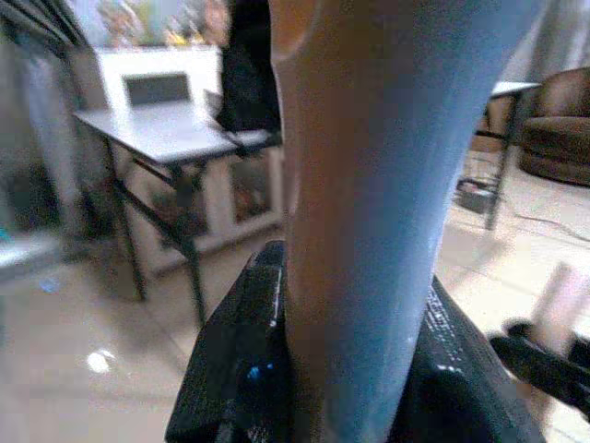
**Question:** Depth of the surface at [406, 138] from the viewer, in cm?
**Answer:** 5.3

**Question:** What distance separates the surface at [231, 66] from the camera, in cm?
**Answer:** 79.0

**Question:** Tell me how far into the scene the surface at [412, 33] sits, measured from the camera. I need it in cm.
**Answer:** 4.6

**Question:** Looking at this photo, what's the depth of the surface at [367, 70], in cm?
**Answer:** 4.9

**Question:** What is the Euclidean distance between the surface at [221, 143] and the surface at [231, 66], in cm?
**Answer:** 18.0

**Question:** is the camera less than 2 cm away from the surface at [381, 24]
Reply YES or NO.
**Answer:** NO.

